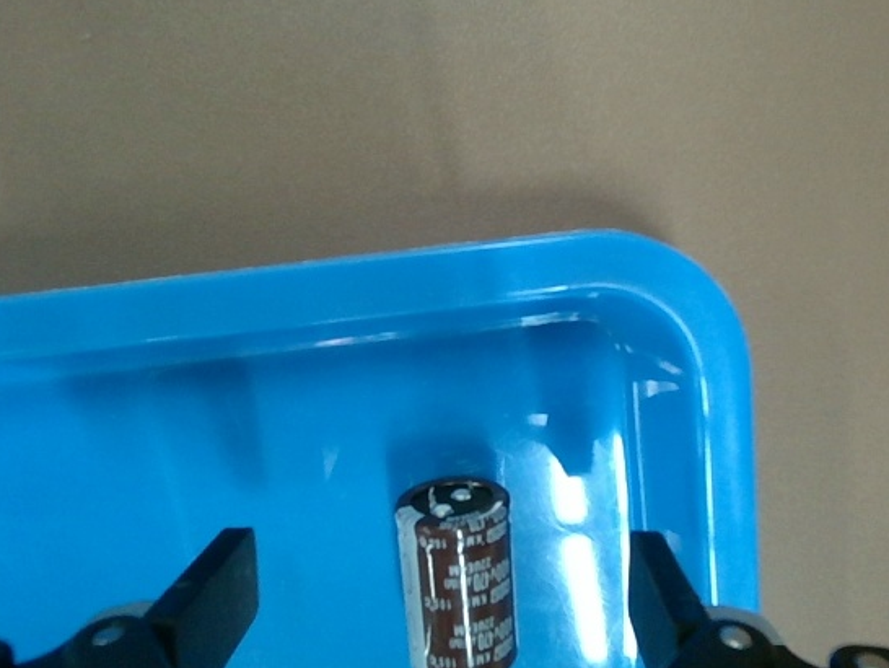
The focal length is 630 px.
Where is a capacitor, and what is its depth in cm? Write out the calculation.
Pixel: (453, 522)
Edges: (404, 587), (512, 581)
Size in the image = √((512 − 404)² + (587 − 581)²) = 108 px
Physical size ≈ 2.7 cm
Depth = focal length × physical size ÷ size in the image = 630 × 2.7 ÷ 108 = 15.8 cm
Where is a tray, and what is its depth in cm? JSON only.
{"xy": [139, 417], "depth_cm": 17.3}
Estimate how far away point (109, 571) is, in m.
0.180
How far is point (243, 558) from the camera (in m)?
0.144
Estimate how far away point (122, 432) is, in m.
0.174
